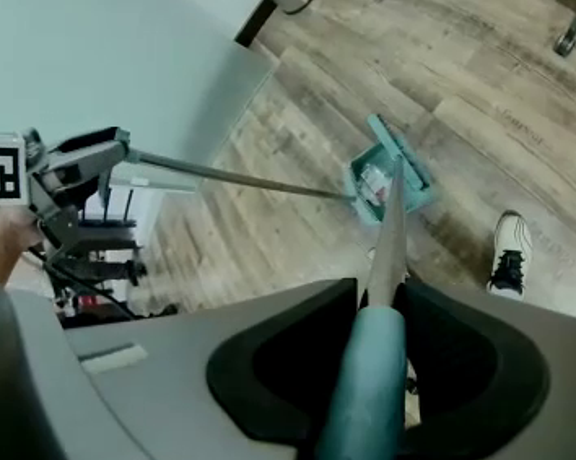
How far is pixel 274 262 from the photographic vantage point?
3.700 ft

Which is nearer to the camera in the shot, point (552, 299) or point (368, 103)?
point (552, 299)

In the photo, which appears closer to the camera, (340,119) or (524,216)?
(524,216)

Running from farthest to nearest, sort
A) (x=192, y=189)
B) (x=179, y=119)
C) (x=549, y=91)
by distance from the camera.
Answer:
1. (x=192, y=189)
2. (x=179, y=119)
3. (x=549, y=91)

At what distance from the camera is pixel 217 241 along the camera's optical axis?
1432mm

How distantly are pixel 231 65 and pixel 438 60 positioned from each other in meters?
0.901

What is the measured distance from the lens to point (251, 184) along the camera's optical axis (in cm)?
48.5

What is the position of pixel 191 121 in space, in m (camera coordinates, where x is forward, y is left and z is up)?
(1.176, 0.505, 0.499)

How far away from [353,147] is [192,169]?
0.580 m

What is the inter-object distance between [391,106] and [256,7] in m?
1.020

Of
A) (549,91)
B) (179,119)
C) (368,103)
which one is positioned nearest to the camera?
(549,91)

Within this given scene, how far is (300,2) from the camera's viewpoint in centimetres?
89.3

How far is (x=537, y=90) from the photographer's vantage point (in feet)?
1.165

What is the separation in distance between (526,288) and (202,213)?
1568 millimetres

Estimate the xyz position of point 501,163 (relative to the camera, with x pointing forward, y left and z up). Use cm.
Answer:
(47.5, -56.9, 15.4)

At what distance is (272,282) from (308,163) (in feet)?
1.780

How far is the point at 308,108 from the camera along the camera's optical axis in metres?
0.928

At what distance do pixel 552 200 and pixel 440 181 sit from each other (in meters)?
0.332

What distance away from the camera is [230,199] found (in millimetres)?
1323

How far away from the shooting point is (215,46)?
2.968 ft

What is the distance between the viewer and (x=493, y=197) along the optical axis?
50.7 centimetres

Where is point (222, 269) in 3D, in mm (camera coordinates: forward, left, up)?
(1421, 354, -211)

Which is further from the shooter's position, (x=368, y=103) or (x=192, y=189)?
(x=192, y=189)
